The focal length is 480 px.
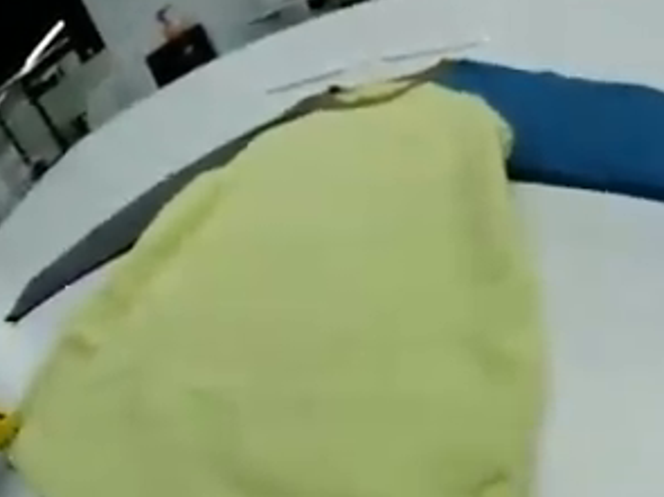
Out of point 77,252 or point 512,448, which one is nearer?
point 512,448

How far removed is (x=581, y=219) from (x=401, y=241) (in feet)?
0.276

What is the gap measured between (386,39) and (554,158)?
45.3 cm

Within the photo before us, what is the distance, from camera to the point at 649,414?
112mm

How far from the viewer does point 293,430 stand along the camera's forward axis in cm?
16.5

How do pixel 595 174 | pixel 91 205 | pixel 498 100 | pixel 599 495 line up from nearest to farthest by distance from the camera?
pixel 599 495
pixel 595 174
pixel 498 100
pixel 91 205

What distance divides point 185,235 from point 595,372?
0.969 ft

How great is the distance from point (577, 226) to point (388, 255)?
0.286ft

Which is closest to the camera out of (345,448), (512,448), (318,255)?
(512,448)

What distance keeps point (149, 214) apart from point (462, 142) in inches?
12.55

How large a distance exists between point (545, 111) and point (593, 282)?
0.156m

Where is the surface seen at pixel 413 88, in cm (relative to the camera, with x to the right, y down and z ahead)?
(6.0, -13.6, 38.2)

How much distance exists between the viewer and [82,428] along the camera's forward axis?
0.776ft

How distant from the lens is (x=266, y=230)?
0.294 meters

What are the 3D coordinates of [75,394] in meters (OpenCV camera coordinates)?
(-0.173, 0.081, 0.271)

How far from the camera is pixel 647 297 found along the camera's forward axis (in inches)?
5.68

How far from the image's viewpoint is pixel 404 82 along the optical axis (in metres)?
0.406

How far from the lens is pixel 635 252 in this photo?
16.3 centimetres

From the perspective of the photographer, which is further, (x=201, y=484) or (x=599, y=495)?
(x=201, y=484)

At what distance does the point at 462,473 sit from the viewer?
12.5 cm

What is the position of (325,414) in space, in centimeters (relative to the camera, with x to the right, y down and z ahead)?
(-0.4, 6.0, 16.7)

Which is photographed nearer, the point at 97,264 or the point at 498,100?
the point at 498,100

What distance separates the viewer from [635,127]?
0.749 ft
